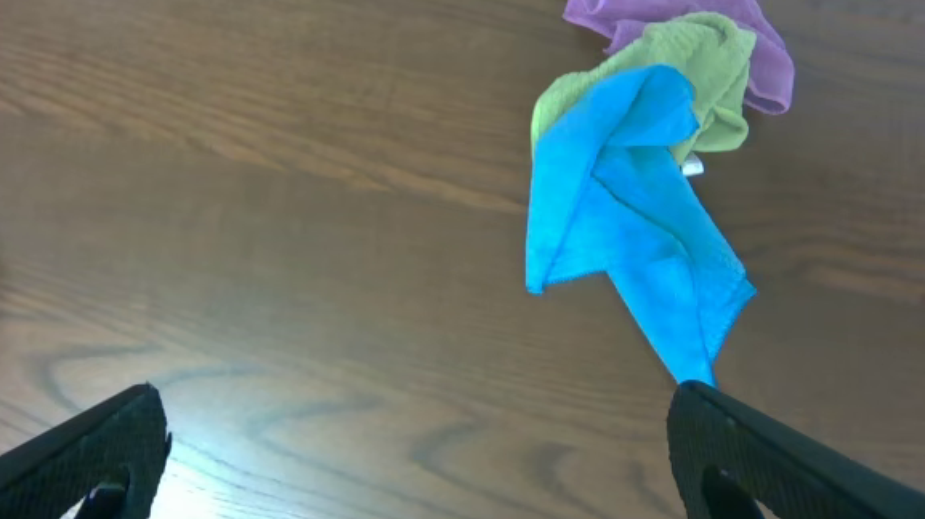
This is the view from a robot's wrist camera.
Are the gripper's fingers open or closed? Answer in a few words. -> Open, spread wide apart
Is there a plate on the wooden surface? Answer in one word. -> No
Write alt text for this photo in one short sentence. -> Blue, green and purple cloths lie on a brown wooden surface, with two dark gripper fingers at the bottom corners.
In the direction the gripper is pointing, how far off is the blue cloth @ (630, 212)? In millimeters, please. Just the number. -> 322
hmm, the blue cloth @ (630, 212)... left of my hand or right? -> right
